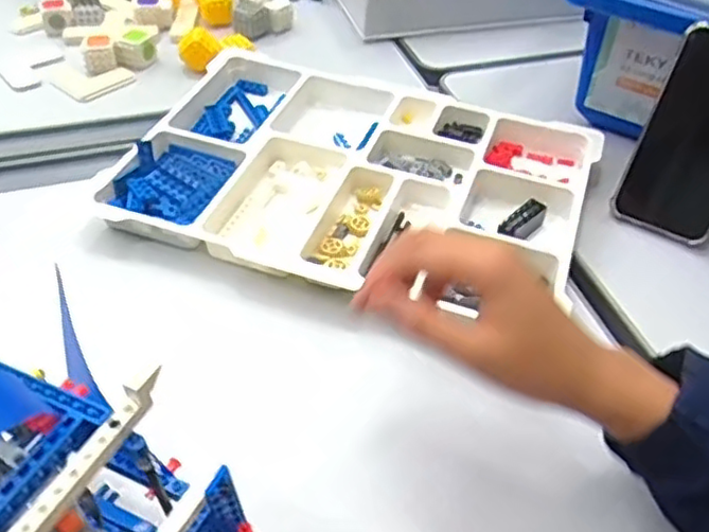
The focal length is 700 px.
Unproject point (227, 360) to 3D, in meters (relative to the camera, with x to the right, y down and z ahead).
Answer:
(-0.089, 0.067, 0.493)

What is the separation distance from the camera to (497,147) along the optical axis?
0.630 meters

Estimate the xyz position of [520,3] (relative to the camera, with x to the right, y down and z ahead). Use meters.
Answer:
(0.181, -0.285, 0.761)

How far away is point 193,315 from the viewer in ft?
1.689

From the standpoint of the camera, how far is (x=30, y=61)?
73.6 centimetres

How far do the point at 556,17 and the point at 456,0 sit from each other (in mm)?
110

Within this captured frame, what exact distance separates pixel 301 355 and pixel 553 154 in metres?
0.310

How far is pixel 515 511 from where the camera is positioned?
422 mm

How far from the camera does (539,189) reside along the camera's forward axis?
589 mm

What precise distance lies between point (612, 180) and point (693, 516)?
323 millimetres

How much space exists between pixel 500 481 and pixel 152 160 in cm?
37.4

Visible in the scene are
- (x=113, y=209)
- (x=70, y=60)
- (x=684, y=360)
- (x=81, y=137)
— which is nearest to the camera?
(x=684, y=360)

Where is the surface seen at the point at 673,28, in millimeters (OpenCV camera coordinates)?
(254, -189, 557)

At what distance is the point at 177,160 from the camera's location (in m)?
0.595

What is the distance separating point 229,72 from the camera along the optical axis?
699mm

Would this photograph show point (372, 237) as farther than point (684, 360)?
Yes

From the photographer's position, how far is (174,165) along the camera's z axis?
591 millimetres

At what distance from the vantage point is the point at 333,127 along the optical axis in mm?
672

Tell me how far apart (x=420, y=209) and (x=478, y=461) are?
0.711 ft

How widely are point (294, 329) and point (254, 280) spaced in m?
0.055

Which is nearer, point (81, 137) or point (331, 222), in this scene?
point (331, 222)

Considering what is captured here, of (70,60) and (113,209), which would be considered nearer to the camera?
(113,209)

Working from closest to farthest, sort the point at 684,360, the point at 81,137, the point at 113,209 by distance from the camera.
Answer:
the point at 684,360, the point at 113,209, the point at 81,137
